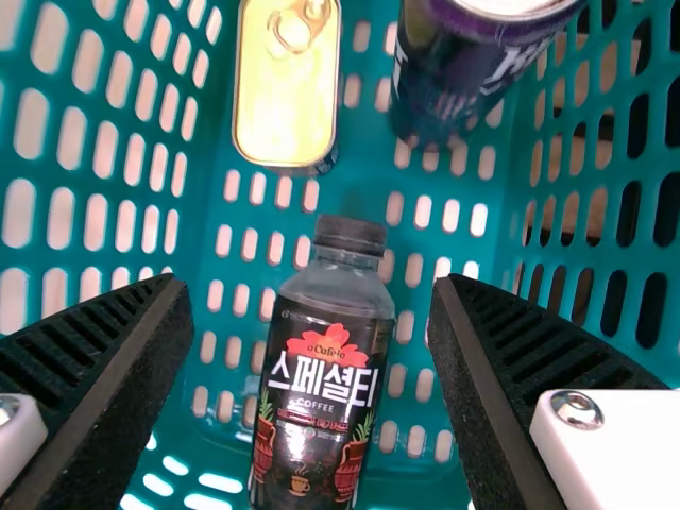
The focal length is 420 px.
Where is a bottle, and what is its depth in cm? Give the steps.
Pixel: (332, 326)
Edge pixels: (266, 356), (382, 379)
Size in pixels = sqrt((382 - 266)^2 + (379 - 356)^2) = 118 px
Actual size: about 6.0 cm
Depth = focal length * actual size / size in pixels = 420 * 6.0 / 118 = 21.4 cm
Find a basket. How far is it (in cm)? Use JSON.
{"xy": [129, 186], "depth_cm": 20.7}
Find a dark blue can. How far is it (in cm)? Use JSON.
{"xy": [461, 50], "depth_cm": 13.3}
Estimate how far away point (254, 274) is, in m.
0.277
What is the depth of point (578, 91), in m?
0.199
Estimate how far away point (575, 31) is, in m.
0.207
